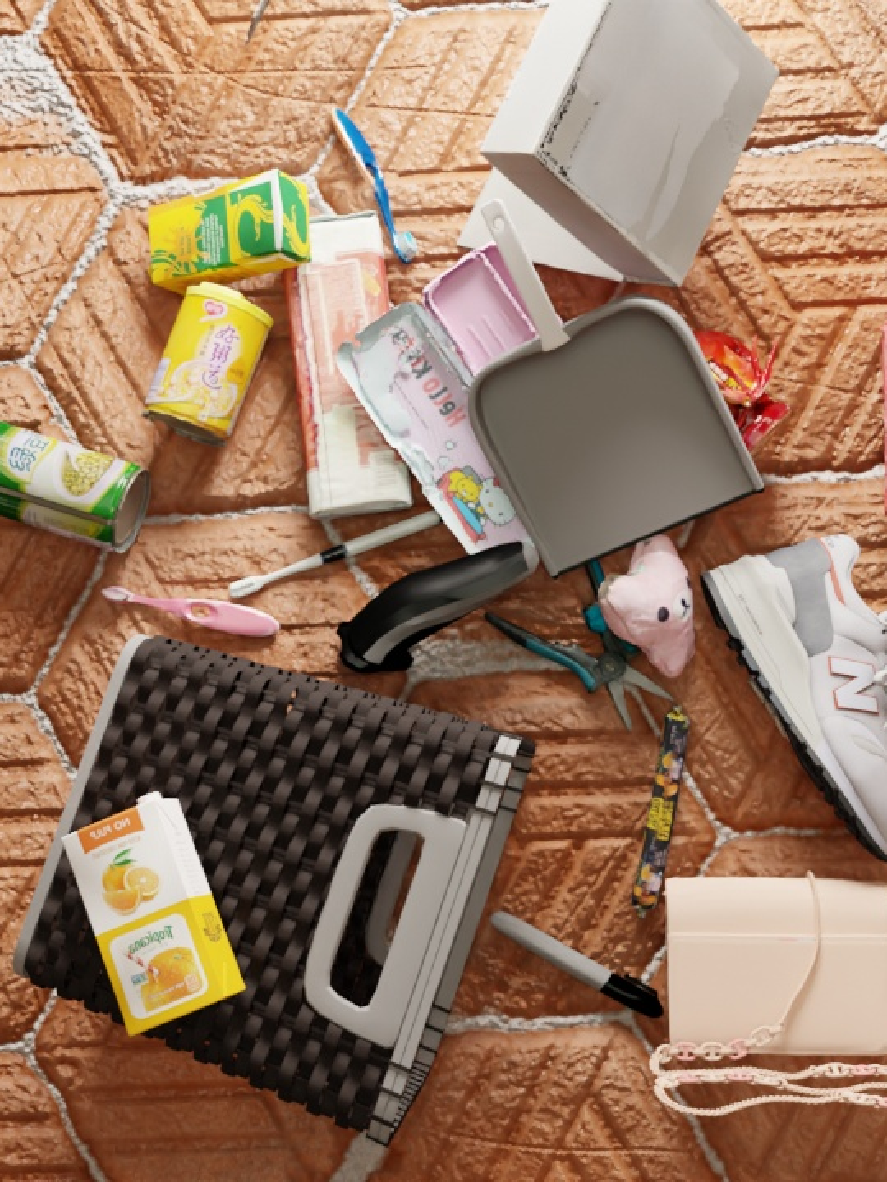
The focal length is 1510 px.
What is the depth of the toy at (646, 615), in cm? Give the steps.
Edges: (664, 534), (664, 676)
Actual span ≈ 10.1 cm
Span in pixels = 676 - 534 = 142 px
Depth = focal length · actual span / span in pixels = 1510 · 10.1 / 142 = 107.4 cm
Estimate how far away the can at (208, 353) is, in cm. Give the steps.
Edges: (236, 290), (180, 432)
Actual span ≈ 11.2 cm
Span in pixels = √((236 - 180)² + (432 - 290)²) = 153 px
Depth = focal length · actual span / span in pixels = 1510 · 11.2 / 153 = 110.5 cm
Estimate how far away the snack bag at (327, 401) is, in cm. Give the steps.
Edges: (331, 215), (364, 514)
Actual span ≈ 22.3 cm
Span in pixels = √((364 - 331)² + (514 - 215)²) = 301 px
Depth = focal length · actual span / span in pixels = 1510 · 22.3 / 301 = 111.9 cm
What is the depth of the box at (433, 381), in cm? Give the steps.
Edges: (474, 249), (474, 552)
Actual span ≈ 22.0 cm
Span in pixels = 552 - 249 = 303 px
Depth = focal length · actual span / span in pixels = 1510 · 22.0 / 303 = 109.6 cm
